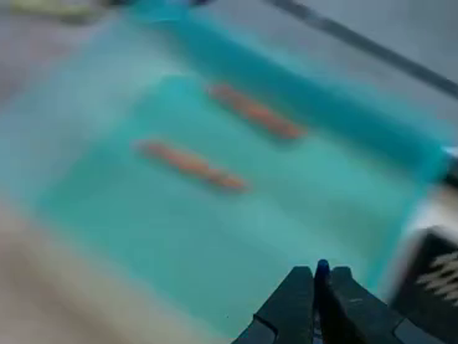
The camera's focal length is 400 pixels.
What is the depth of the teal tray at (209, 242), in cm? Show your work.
Physical size ~ 18.9 cm
Edges: (135, 277), (264, 48)
Size in the image = sqrt((264 - 135)**2 + (277 - 48)**2) = 263 px
Distance = focal length * physical size / size in the image = 400 * 18.9 / 263 = 28.7 cm
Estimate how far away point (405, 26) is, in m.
1.69
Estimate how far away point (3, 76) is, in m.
0.34
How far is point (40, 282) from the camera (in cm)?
26.4
